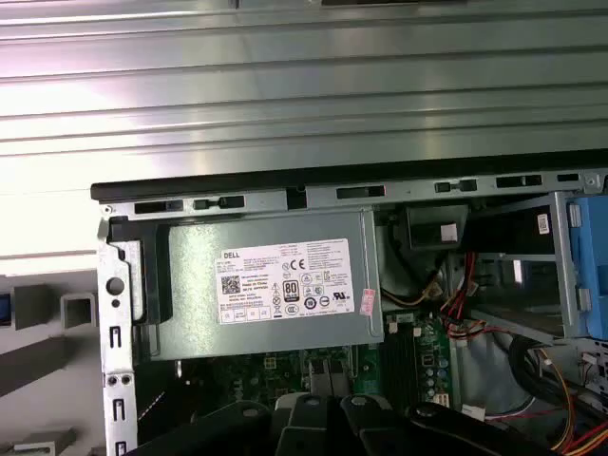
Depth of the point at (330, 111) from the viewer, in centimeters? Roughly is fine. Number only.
38
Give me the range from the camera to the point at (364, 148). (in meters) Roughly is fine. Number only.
0.38
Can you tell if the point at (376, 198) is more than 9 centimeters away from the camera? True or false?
True.
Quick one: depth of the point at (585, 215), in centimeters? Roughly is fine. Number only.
21
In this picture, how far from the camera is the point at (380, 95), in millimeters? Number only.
386
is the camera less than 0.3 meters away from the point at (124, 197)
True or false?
True.
